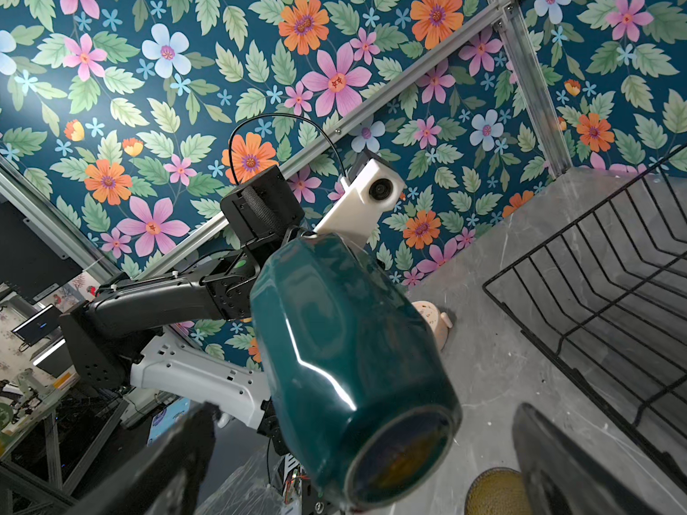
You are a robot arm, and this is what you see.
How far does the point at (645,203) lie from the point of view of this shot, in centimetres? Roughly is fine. That's 49 centimetres.
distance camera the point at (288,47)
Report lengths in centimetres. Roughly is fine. The depth is 63 centimetres.
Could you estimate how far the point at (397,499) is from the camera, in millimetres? Depth: 120 millimetres.
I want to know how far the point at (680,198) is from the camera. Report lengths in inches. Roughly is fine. 18 inches, roughly.
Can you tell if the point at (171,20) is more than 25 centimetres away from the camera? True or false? True
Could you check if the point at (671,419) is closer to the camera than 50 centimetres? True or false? True
